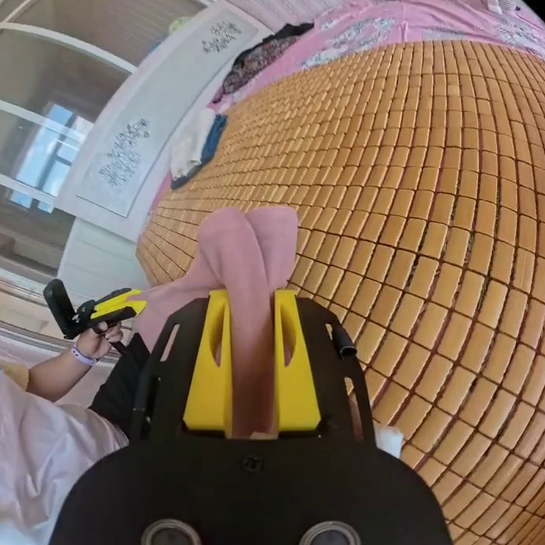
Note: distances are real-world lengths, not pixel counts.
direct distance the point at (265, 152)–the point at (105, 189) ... 1106 mm
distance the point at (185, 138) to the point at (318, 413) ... 896 mm
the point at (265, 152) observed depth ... 415 mm
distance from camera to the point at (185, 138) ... 693 mm
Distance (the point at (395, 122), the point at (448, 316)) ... 252 mm
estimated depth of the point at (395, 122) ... 234 mm
